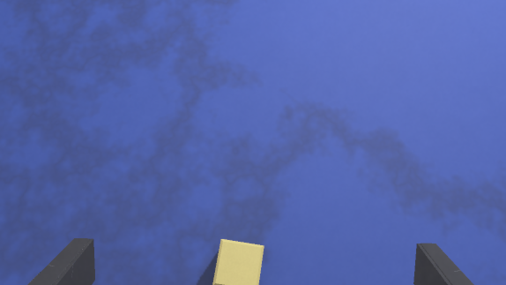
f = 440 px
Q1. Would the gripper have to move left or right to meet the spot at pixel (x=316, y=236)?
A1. Right.

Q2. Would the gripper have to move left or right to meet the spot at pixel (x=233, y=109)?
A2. Left.

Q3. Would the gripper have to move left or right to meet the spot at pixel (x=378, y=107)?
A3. Right.

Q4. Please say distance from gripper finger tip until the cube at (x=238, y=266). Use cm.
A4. 7.0 centimetres.

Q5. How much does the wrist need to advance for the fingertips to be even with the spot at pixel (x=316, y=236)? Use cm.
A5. 8.8 centimetres.

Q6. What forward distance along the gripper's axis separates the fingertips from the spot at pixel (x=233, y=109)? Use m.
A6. 0.126 metres.

